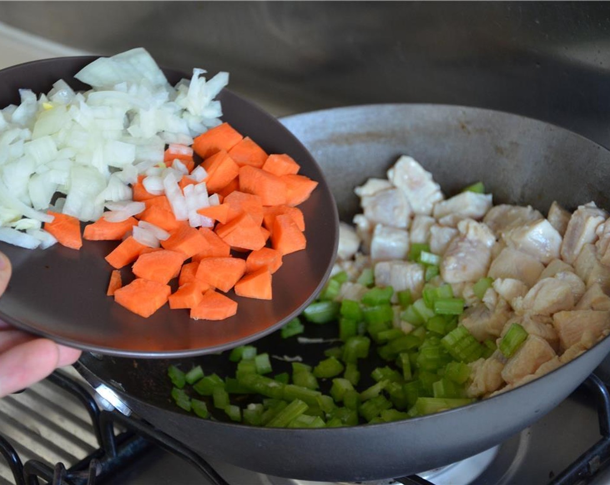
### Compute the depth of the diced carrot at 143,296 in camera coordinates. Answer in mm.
Approximately 483 mm.

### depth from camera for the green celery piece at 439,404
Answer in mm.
Approximately 529 mm.

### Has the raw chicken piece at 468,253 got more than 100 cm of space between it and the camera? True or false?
False.

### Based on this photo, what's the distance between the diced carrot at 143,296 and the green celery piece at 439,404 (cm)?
Approximately 15.1 cm.

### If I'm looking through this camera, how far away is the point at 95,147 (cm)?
Approximately 52.3 cm.

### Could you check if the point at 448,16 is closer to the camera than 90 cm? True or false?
True.

